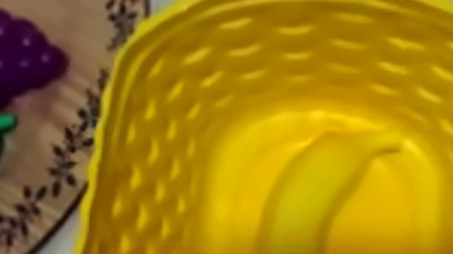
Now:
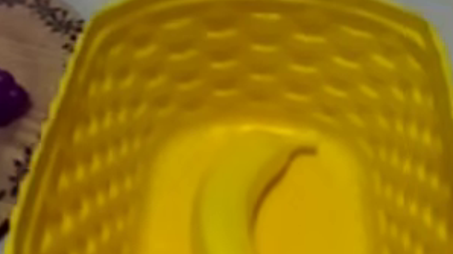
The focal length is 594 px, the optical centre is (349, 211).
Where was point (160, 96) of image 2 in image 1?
[217, 91]
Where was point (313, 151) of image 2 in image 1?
[397, 149]
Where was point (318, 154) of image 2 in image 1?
[401, 152]
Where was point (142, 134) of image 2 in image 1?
[198, 134]
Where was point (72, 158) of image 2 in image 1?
[116, 232]
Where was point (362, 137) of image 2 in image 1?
[452, 148]
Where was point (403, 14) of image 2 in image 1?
out of view
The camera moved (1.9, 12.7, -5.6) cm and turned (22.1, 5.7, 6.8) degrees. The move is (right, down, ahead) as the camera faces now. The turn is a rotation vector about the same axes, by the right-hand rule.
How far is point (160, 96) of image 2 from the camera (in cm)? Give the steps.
Match in image 1: (217, 91)
Lens distortion: too large to triangulate
Depth ≈ 33.2 cm
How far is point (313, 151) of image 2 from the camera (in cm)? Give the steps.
Match in image 1: (397, 149)
Lens distortion: small
Corrected for the turn = (397, 149) rotated by (-22.1, -5.7, -6.8) degrees = (344, 380)
Shift in y = 380 − 151 = 229 px
Pixels from centre = 380 − 211 = 169 px
Depth = (focal length × move down − pixels from centre × move ahead) ÷ shift = (594 × 12.7 − 169 × (-5.6)) ÷ 229 = (7543.8 − (-946.4)) ÷ 229 = 8490.2 ÷ 229 = 37.1 cm
